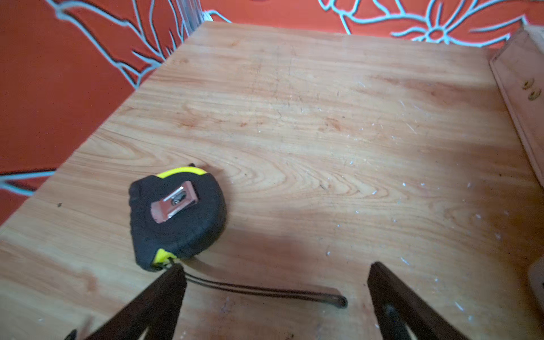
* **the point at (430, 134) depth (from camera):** 0.226 m
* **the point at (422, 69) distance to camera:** 0.300 m
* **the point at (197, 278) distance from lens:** 0.142 m
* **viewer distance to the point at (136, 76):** 0.321 m
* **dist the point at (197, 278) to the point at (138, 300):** 0.080 m
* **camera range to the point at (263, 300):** 0.140 m
